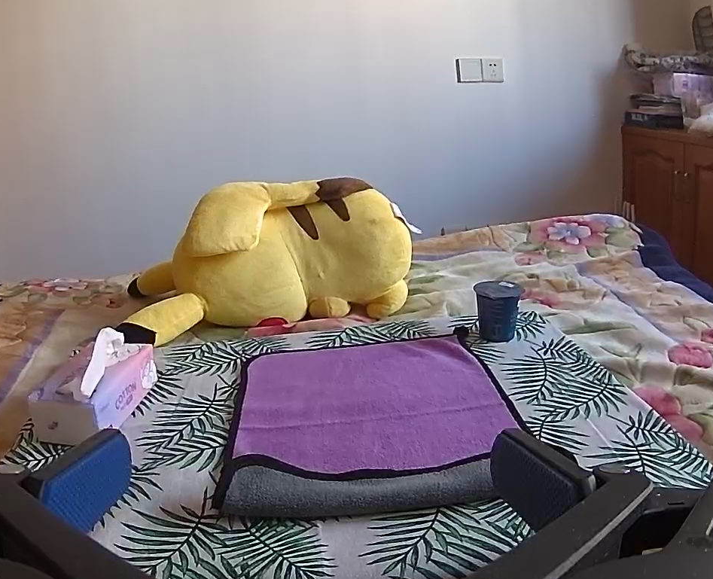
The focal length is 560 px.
Compute the depth of the palm-leaf cloth at column 190, row 423 in camera coordinates. Round it. Tell me briefly.
56cm or so.
Check: the dark blue cup at column 496, row 310 nearer than 200cm to camera?
yep
Which is nearest the camera out of the spot at pixel column 359, row 72 and the purple towel at column 370, row 404? Tell me briefly.
The nearer one is the purple towel at column 370, row 404.
depth of the tissue box at column 103, row 392
Round it. Tell me briefly.
It's roughly 52cm from the lens.
Can you tell if the yellow plush toy at column 295, row 254 is closer to the camera than the spot at pixel column 219, row 382?
nope
Is the spot at pixel column 263, row 44 less than 220cm from the camera?
yep
For this photo, is the spot at pixel column 226, row 513 or the spot at pixel column 47, row 227 closer to the camera? Tell me briefly.
The spot at pixel column 226, row 513 is the nearer one.
